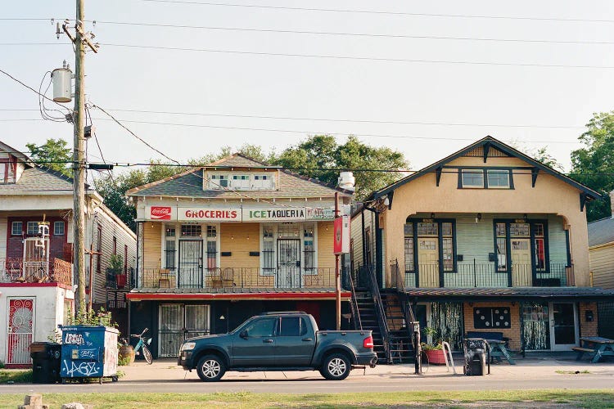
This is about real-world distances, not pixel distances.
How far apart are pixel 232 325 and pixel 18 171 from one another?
10.7m

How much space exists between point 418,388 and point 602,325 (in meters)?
19.4

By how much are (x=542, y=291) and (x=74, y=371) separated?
18.6 meters

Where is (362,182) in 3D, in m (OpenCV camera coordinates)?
(4.10, -1.61, 58.03)

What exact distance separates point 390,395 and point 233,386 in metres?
4.75

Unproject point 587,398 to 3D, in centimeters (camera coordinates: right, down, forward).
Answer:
(546, 379, 1523)

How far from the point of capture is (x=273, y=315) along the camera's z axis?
2166 cm

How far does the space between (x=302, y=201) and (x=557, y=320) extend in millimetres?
11687

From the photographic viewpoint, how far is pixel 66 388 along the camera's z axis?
1928 centimetres

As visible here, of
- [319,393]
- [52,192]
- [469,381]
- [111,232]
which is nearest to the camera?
[319,393]

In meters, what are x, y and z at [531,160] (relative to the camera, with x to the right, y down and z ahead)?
(9.29, -1.81, 32.31)

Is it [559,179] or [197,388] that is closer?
[197,388]

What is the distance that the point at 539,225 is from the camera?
110 ft

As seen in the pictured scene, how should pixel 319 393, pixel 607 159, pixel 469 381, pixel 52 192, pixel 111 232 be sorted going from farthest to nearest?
pixel 607 159 > pixel 111 232 > pixel 52 192 > pixel 469 381 > pixel 319 393

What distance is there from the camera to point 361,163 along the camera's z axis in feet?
188

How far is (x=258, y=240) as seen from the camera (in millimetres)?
32875

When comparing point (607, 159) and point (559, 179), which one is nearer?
point (559, 179)

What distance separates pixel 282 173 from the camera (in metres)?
34.6

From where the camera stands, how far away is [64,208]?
30.2 m

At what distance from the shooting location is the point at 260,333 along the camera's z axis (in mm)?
21469

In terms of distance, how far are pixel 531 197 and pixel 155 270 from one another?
15.8 m

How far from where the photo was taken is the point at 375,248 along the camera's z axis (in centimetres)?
3347

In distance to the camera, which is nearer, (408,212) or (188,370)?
(188,370)
